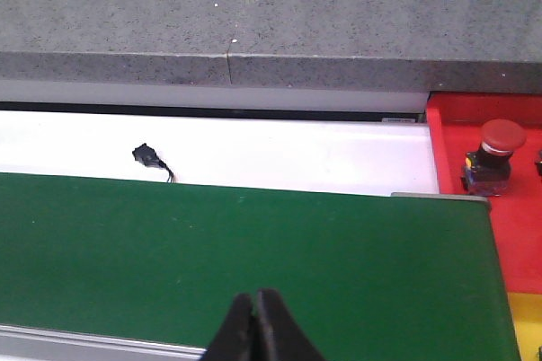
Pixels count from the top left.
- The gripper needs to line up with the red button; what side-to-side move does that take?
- 8.7 inches to the right.
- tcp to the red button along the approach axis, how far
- ~11.2 inches.
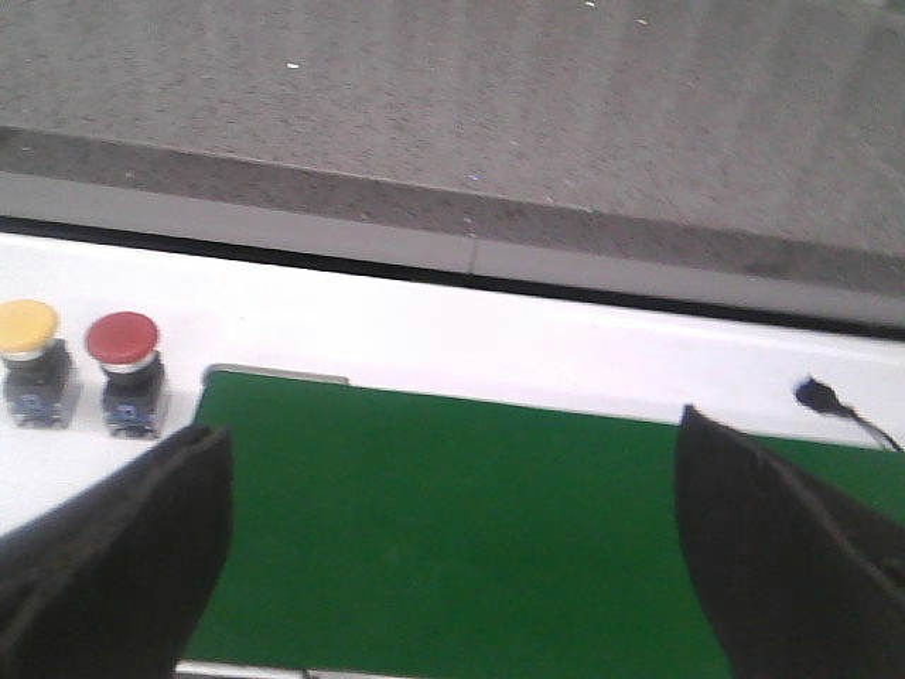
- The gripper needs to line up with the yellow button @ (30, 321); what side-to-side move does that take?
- 8.9 inches to the left.
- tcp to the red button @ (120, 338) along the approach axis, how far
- ~10.2 inches.
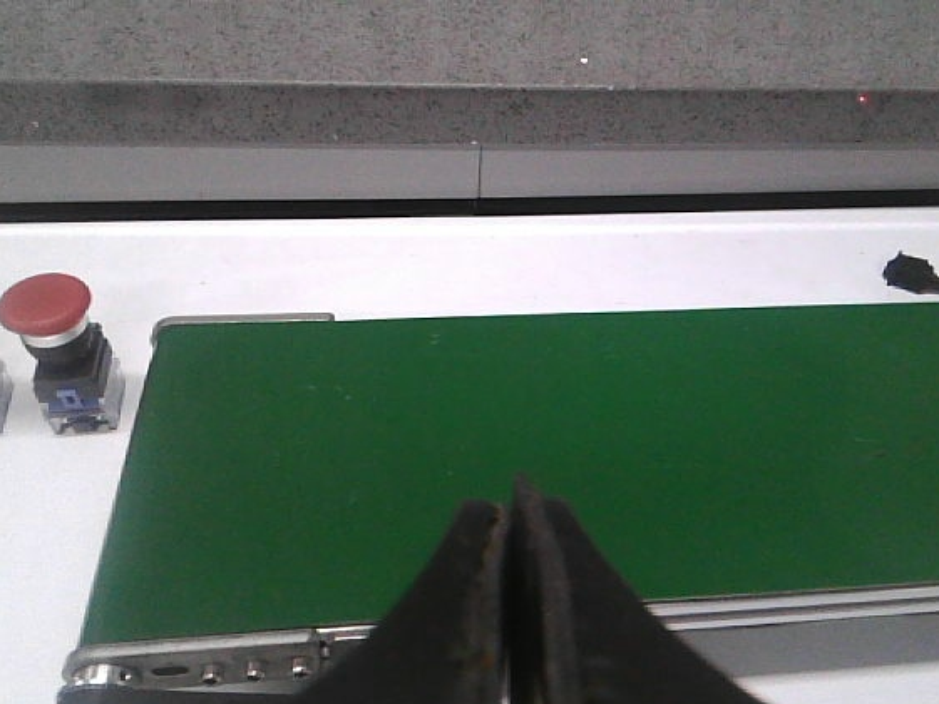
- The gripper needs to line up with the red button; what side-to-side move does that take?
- 7.8 inches to the left.
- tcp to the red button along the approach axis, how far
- ~10.1 inches.
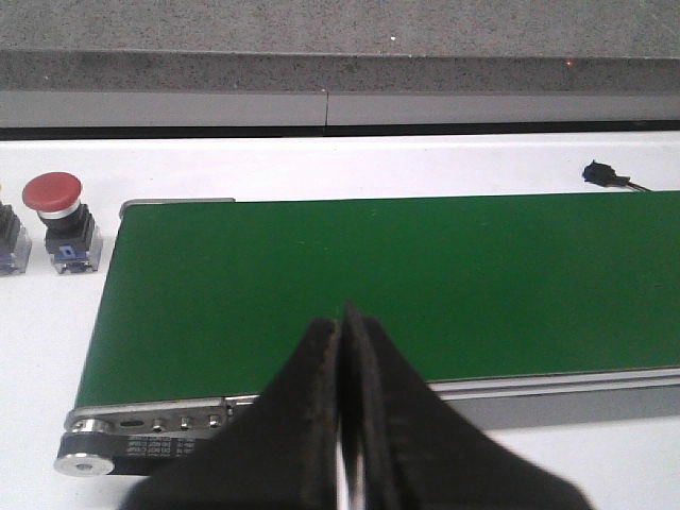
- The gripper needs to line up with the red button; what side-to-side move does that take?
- 7.7 inches to the left.
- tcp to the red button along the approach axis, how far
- ~10.2 inches.
